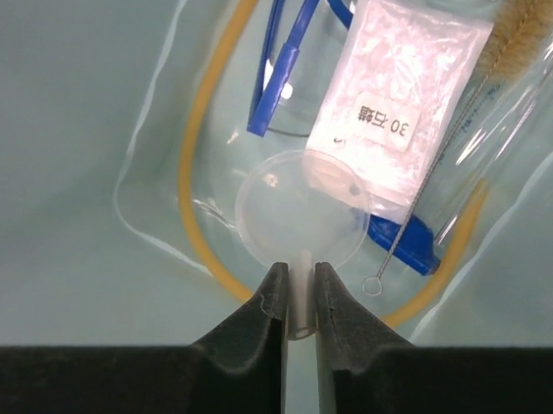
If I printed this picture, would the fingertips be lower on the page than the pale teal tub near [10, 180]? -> yes
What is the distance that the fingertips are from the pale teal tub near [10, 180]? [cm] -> 11.1 centimeters
